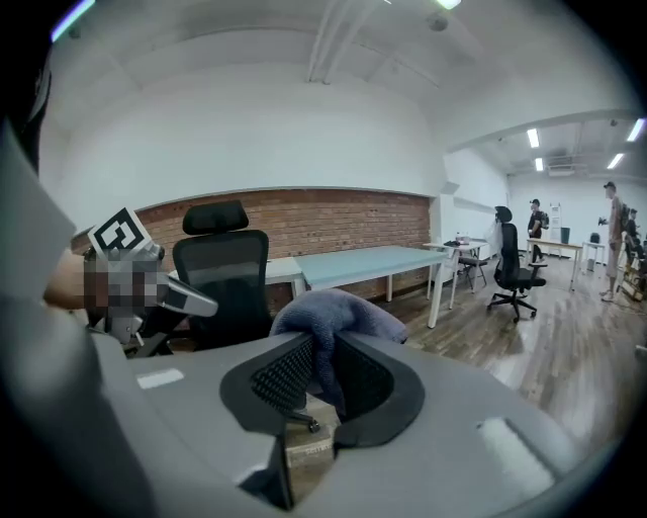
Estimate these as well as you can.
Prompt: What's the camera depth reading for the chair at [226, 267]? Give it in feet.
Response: 2.2 feet

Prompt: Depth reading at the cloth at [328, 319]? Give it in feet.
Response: 0.3 feet

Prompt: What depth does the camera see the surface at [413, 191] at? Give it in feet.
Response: 5.6 feet

